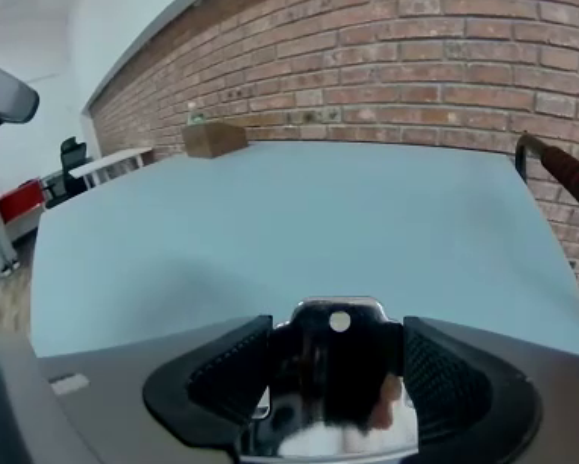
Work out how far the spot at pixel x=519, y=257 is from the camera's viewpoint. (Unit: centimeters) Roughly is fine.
Somewhere near 16 cm.
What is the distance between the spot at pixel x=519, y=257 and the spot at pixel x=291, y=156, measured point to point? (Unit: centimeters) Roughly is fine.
Estimated: 55 cm.
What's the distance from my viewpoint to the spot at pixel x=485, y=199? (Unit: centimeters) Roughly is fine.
The camera is 25 cm from the spot at pixel x=485, y=199.
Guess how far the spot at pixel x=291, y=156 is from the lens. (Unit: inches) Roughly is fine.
It's 24 in away.
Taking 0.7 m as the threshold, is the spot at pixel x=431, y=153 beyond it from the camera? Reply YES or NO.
NO
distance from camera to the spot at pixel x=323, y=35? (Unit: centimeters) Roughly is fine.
54 cm.
